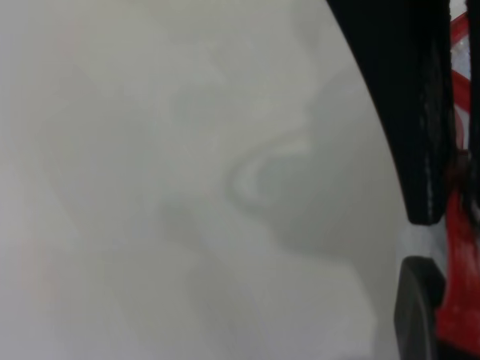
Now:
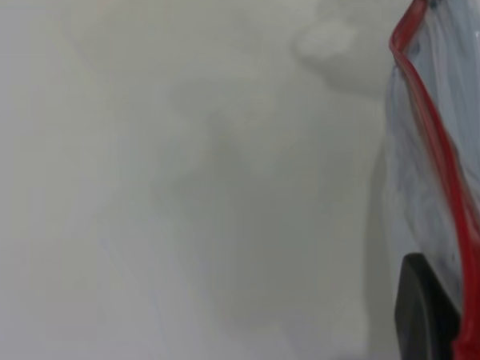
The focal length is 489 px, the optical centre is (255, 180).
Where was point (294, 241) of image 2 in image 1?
[265, 338]
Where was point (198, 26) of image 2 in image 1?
[164, 66]
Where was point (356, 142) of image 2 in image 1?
[342, 213]
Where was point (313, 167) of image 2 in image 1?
[290, 242]
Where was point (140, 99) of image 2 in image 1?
[94, 151]
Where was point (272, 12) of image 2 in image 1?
[248, 52]
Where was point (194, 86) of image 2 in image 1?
[156, 137]
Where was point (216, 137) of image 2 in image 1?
[178, 199]
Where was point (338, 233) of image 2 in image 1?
[318, 330]
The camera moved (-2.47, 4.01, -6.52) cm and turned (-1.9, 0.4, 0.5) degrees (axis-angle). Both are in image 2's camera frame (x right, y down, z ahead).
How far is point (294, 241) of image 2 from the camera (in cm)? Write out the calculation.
Same point in image 1: (265, 338)
Lens distortion: small
Without the rotation = (265, 338) rotated by (1.9, -0.4, -0.5) degrees = (263, 320)
Parallax in y = 320 - 241 = 79 px
Pixels from centre = 320 - 180 = 140 px
Depth = (focal length × move down - pixels from centre × move ahead) / parallax = (489 × 4.01 - 140 × (-6.52)) / 79 = (1960.89 - (-912.8)) / 79 = 2873.69 / 79 = 36.4 cm
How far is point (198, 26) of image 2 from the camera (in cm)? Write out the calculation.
Same point in image 1: (164, 66)
Lens distortion: small
Without the rotation = (164, 66) rotated by (1.9, -0.4, -0.5) degrees = (159, 49)
Parallax in x = 159 - 198 = -39 px
Pixels from centre = 159 - 255 = -96 px
Depth = (focal length × move right - pixels from centre × move ahead) / parallax = (489 × (-2.47) - (-96) × (-6.52)) / (-39) = (-1207.83 - 625.92) / (-39) = -1833.75 / (-39) = 47.0 cm
